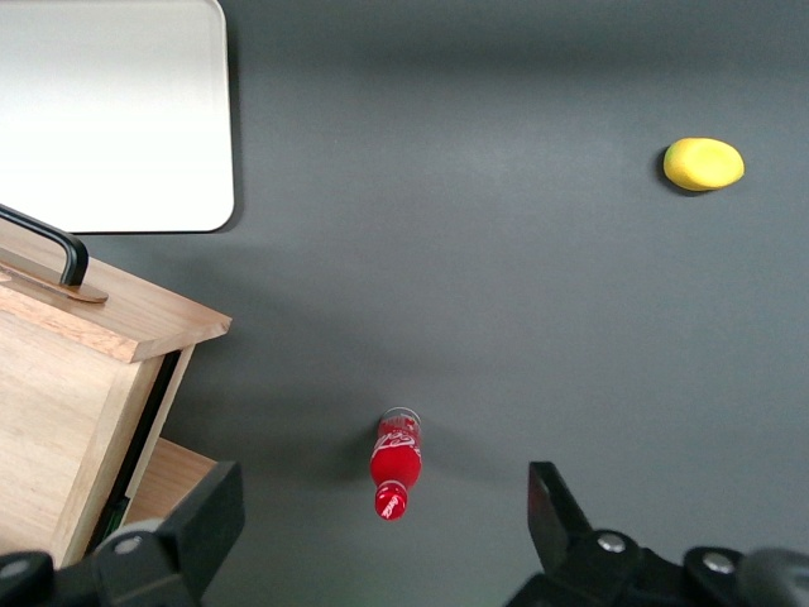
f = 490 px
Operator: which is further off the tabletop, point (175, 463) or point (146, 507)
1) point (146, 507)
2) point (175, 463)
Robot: 1
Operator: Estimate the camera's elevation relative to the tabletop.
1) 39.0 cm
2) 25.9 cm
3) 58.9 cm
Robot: 3
